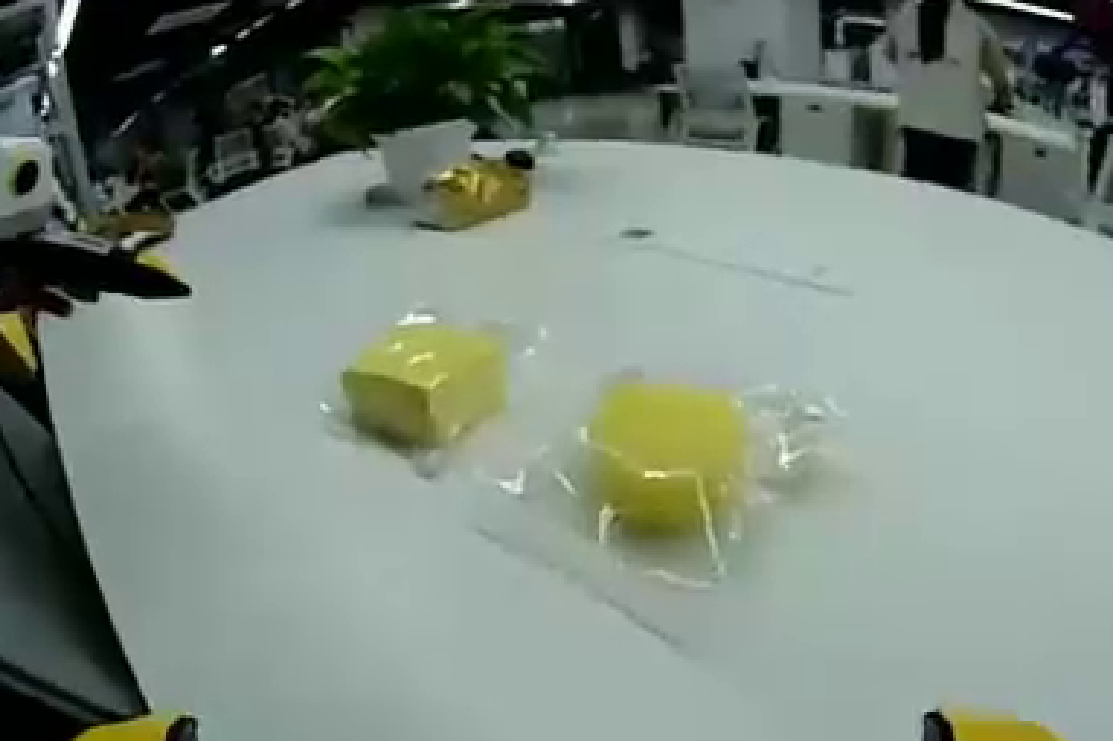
Held up as a printed transparency and seen from its reverse side, which side of the square yellow block at column 425, row 385 would the round yellow silicone block at column 664, row 443 be on, left or right?
left
Considering only the square yellow block at column 425, row 385 and the potted plant, is the potted plant in the foreground or the background?
the background
Scanning the image left to right, which of the round yellow silicone block at column 664, row 443 or the potted plant would the arm reach last?
the round yellow silicone block
First claim: the potted plant is nearer the camera than the round yellow silicone block at column 664, row 443. Second claim: the round yellow silicone block at column 664, row 443 is nearer the camera than the potted plant. Which is true, the second claim or the first claim?
the second claim
